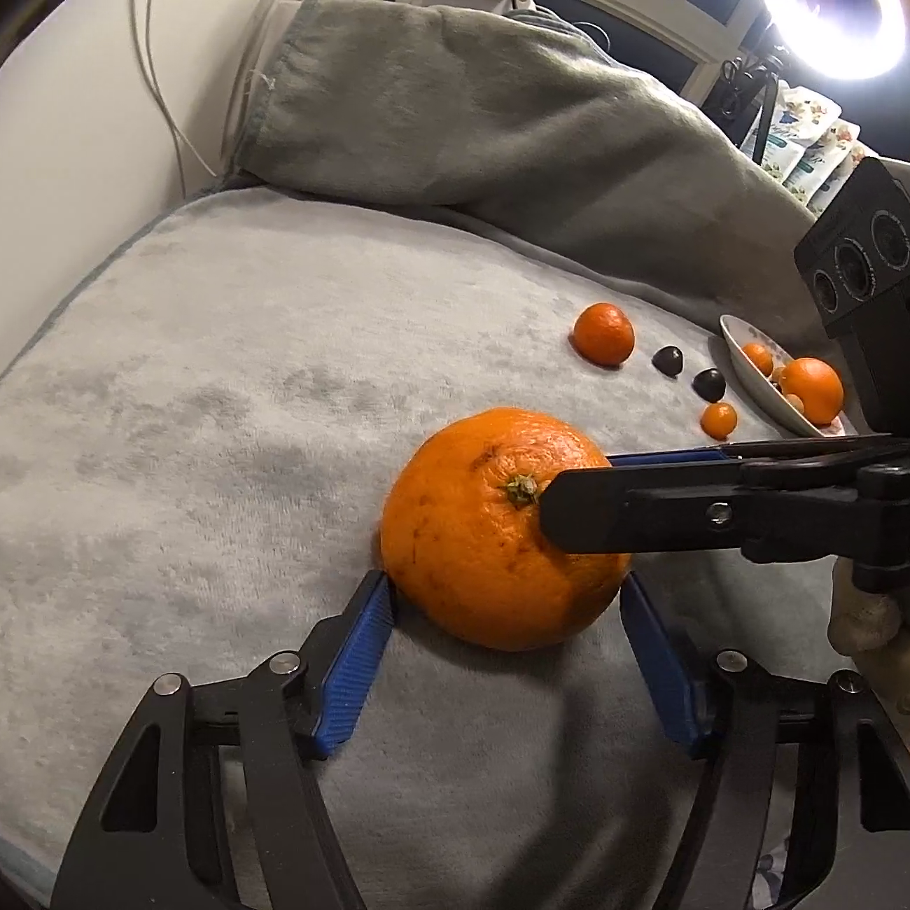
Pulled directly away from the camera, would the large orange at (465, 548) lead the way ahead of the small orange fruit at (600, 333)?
no
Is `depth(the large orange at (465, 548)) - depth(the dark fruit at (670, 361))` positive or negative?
negative
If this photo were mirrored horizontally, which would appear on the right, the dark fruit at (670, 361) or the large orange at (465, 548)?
the large orange
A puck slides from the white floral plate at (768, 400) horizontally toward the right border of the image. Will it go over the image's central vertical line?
no
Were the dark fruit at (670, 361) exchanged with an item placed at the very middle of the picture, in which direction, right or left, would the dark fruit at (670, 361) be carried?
left
